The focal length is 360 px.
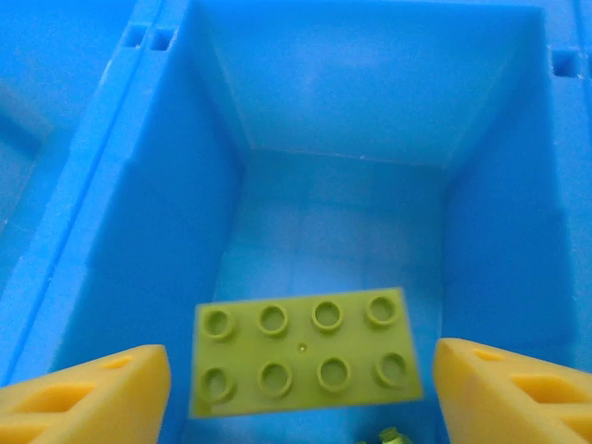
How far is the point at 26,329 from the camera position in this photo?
99mm

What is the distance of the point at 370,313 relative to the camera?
0.10 m

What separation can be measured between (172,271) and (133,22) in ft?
0.33

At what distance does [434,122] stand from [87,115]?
0.16 m

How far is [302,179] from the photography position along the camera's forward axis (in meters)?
0.23

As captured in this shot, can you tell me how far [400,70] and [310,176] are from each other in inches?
3.52

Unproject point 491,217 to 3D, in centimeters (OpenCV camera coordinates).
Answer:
(7.9, -0.2, 14.6)

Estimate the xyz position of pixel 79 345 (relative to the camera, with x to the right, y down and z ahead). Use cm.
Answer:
(-6.4, 3.6, 10.4)

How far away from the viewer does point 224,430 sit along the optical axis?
184 millimetres

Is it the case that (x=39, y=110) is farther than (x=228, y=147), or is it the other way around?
(x=39, y=110)

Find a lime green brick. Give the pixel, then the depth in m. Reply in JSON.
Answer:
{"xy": [301, 351], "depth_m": 0.097}

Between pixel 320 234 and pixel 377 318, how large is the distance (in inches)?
4.70

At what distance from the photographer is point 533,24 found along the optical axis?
12.9 centimetres

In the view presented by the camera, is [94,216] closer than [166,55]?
Yes

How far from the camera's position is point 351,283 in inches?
8.08

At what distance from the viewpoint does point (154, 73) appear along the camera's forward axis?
13.0 centimetres

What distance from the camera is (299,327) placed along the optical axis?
0.10 metres

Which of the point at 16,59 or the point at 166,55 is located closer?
the point at 166,55
